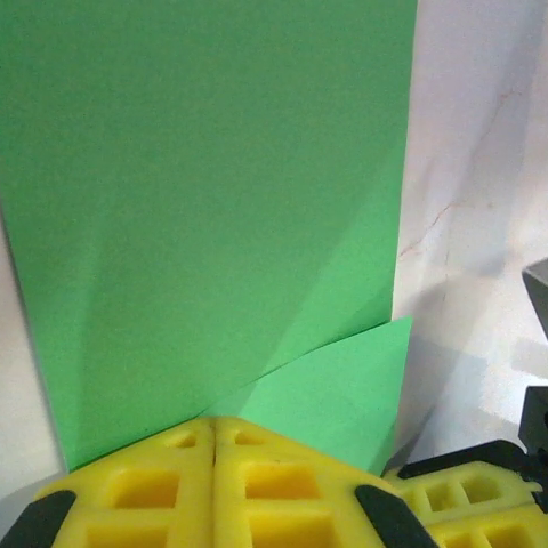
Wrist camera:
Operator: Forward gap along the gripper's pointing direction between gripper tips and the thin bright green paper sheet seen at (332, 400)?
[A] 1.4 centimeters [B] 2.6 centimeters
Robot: [B]
